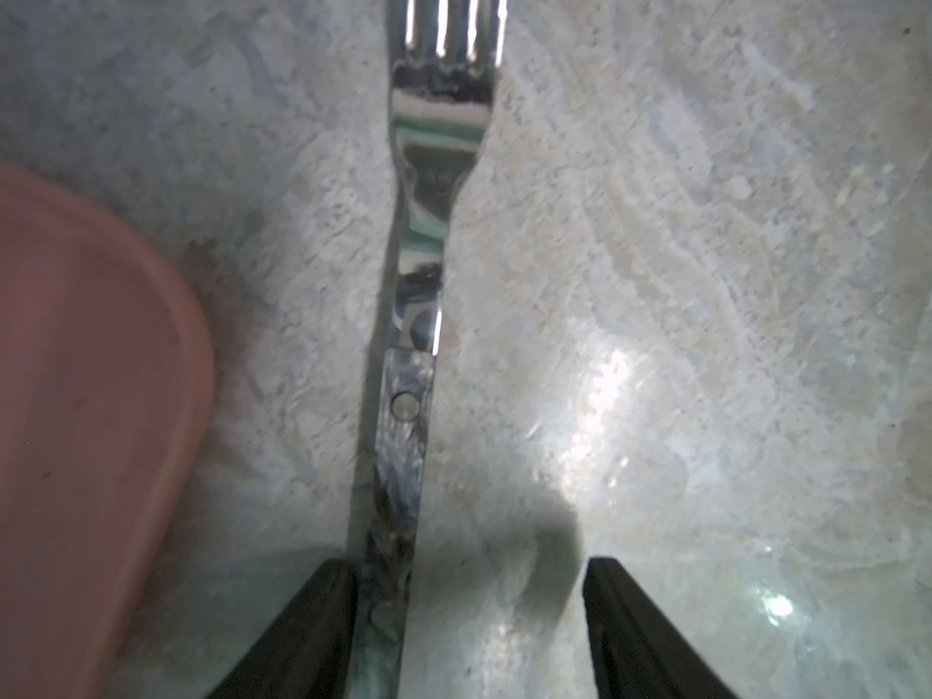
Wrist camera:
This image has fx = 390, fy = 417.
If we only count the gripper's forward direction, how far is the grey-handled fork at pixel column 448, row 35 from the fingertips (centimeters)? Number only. 5.0
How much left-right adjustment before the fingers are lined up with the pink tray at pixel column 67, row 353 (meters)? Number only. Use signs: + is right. -0.089
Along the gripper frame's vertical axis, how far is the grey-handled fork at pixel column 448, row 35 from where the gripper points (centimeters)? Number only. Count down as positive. -10.9
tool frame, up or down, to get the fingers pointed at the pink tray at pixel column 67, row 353 up
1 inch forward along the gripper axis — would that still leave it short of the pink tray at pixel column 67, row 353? No
